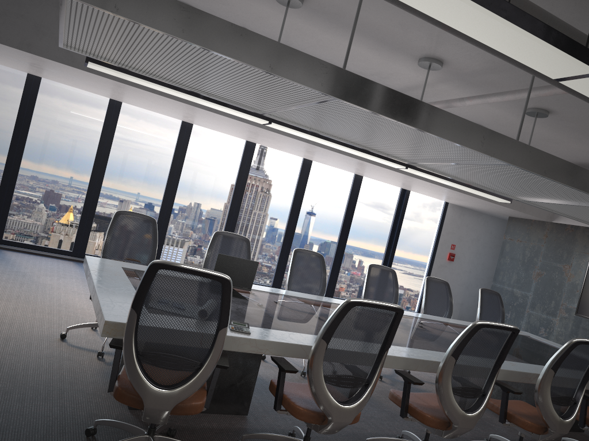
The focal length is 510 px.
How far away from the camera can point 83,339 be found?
446cm

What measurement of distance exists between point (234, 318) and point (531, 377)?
241 cm

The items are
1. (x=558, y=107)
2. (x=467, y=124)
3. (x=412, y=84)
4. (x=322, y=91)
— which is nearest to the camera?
(x=322, y=91)

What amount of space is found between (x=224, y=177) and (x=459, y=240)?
17.8 feet

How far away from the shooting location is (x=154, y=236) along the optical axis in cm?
484

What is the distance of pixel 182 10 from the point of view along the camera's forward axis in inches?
110

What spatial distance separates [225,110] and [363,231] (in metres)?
5.12

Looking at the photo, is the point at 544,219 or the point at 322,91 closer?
the point at 322,91

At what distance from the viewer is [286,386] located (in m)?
3.15

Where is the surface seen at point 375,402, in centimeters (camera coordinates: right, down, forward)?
(75, 169, 473)

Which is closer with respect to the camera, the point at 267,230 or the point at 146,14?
the point at 146,14

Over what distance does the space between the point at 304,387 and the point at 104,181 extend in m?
5.87

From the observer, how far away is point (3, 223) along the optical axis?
24.4 ft

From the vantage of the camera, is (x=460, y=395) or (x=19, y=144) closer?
(x=460, y=395)

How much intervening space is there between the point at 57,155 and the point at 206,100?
3.41 metres

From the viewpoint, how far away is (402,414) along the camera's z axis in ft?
11.1

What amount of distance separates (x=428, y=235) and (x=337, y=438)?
757 cm

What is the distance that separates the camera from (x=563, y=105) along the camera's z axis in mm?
5504

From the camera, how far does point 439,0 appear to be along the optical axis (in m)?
1.99

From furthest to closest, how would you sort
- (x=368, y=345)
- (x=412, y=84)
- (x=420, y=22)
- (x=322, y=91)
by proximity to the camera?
(x=412, y=84) > (x=420, y=22) > (x=322, y=91) > (x=368, y=345)

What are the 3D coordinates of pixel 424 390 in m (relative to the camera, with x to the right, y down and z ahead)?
(1.40, 1.84, 5.51)

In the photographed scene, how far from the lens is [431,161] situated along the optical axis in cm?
482

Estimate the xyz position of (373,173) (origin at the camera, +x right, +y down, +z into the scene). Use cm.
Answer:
(136, -82, 881)
